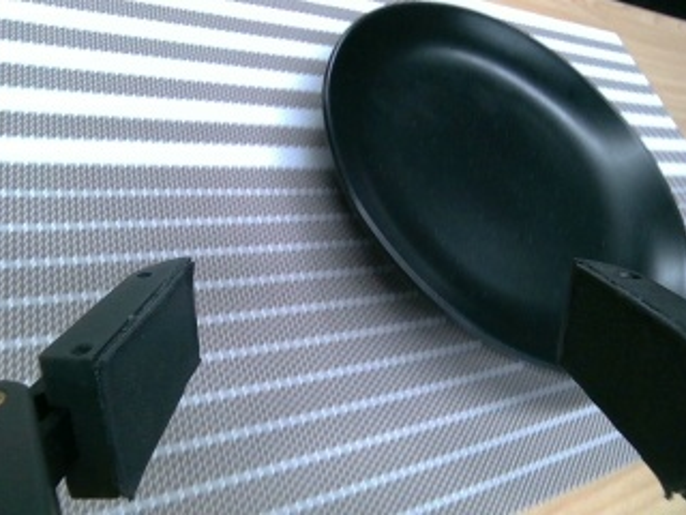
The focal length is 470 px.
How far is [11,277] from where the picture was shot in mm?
140

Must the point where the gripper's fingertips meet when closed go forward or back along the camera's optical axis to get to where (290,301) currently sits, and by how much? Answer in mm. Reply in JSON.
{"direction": "forward", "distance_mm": 60}

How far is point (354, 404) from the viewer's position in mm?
166

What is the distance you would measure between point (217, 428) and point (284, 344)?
3.5 cm

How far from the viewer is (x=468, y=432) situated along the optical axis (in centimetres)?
17.9

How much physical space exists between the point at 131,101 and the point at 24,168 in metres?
0.048

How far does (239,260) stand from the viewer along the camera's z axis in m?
0.172

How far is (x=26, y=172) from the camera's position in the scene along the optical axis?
15.5 cm

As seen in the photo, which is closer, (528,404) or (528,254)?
(528,404)

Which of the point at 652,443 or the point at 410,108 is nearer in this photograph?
the point at 652,443

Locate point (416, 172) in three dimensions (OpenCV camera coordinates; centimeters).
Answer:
(3.5, -4.0, 22.2)

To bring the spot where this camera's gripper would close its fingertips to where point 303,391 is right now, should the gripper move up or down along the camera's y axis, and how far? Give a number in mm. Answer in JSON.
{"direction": "down", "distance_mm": 39}

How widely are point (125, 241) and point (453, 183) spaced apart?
151mm

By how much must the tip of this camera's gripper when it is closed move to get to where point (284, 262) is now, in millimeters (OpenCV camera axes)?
(-31, -5, 65)

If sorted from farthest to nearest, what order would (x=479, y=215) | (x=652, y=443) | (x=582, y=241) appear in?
(x=582, y=241) > (x=479, y=215) > (x=652, y=443)

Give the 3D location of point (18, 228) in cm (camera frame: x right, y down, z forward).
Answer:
(-10.4, -0.9, 14.6)

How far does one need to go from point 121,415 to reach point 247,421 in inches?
3.50

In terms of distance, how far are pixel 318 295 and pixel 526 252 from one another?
113mm

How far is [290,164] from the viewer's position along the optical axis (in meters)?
0.201

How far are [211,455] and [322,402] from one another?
0.132ft

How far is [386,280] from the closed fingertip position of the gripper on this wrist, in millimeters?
82

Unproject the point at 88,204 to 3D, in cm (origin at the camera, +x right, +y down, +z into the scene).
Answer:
(-8.7, -1.8, 15.8)

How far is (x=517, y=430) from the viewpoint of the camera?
0.188 m

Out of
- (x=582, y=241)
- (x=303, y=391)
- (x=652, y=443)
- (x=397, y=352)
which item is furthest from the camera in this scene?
(x=582, y=241)

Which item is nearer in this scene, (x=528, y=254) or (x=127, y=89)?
(x=127, y=89)

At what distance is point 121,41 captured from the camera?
0.632 feet

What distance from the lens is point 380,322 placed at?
18.4 cm
